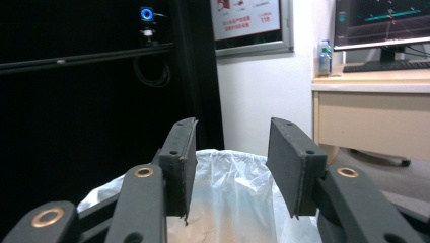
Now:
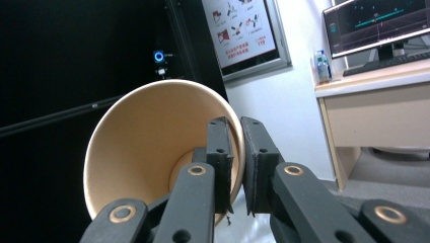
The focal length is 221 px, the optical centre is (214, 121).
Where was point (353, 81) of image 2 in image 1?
[353, 80]
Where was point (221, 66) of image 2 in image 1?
[216, 38]
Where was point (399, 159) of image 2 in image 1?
[373, 162]
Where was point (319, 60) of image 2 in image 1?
[324, 50]
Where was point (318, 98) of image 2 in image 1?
[314, 91]
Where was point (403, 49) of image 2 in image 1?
[403, 53]
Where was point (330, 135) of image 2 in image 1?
[317, 131]
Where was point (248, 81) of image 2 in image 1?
[243, 60]
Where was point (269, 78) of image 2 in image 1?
[266, 61]
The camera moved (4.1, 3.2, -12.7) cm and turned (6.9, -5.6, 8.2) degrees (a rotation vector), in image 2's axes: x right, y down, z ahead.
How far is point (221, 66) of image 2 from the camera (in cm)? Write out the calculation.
Same point in image 1: (216, 38)
Lens distortion: small
Corrected for the turn = (216, 38) rotated by (-6.9, 5.6, -8.2) degrees = (228, 66)
Parallax in x = 228 - 221 = 7 px, too small to triangulate
Depth ≈ 176.4 cm
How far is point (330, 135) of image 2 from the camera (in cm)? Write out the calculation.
Same point in image 1: (317, 131)
Lens distortion: small
Corrected for the turn = (317, 131) rotated by (-6.9, 5.6, -8.2) degrees = (348, 142)
Parallax in x = 348 - 330 = 18 px
Pixels from centre = 348 - 214 = 134 px
Depth = (focal length × move right - pixels from centre × move ahead) / parallax = (221 × 4.1 - 134 × (-12.7)) / 18 = (906.1 - (-1701.8)) / 18 = 2607.9 / 18 = 144.9 cm
